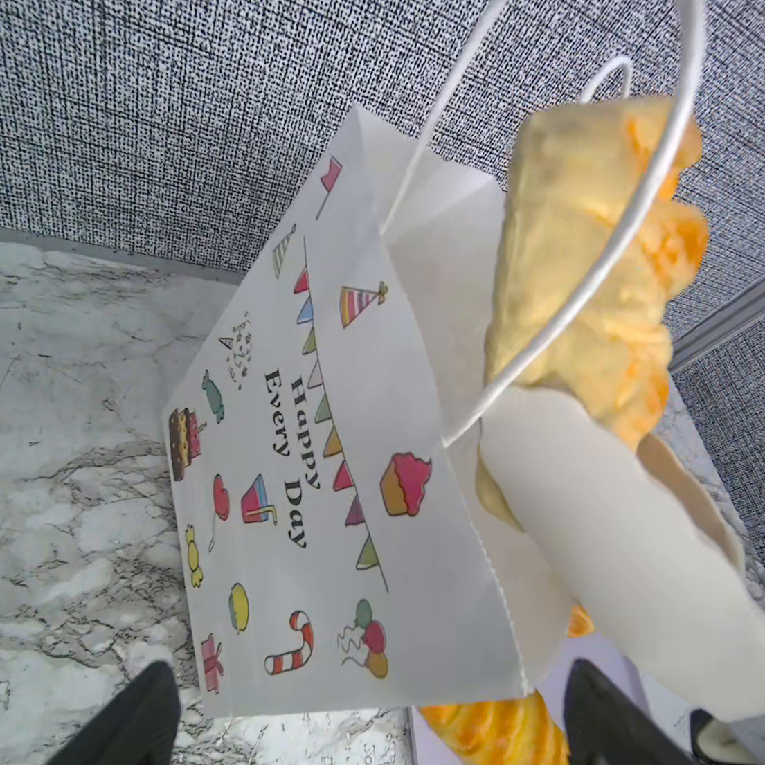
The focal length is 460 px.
Depth of the paper bag located at (368, 594) from the viewer? -> It's about 16.6 cm away.
how much to nudge the hand left or right for the paper bag located at (368, 594) -> 0.2 cm right, approximately.
